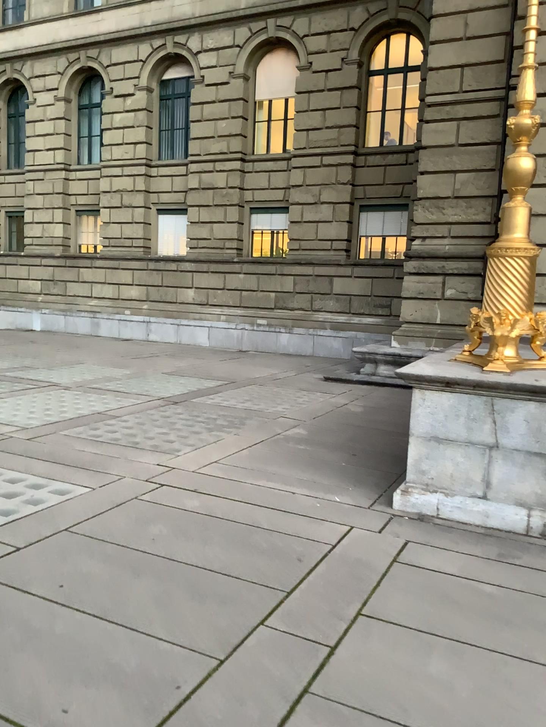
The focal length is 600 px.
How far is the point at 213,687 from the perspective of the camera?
255 centimetres

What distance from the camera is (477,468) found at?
4652 mm

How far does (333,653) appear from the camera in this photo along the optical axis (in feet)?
9.34

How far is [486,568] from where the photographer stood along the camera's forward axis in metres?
3.85

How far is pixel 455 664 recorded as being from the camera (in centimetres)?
281

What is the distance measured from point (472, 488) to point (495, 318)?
4.45 ft

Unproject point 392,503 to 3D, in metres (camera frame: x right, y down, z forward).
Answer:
(0.97, 1.18, 4.86)

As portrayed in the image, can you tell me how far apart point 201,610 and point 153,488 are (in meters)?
1.89

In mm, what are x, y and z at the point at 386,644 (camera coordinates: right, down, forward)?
(560, 1412, 2945)

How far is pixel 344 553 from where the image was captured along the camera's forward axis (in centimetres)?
396

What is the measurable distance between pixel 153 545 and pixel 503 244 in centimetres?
349

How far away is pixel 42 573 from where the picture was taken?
3.46 m

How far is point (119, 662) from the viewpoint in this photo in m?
2.68

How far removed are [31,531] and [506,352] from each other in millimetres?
3706

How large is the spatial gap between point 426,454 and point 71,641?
9.89 feet

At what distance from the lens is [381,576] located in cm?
367

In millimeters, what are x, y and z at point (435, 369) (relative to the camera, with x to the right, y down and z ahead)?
(1288, 108, 4766)
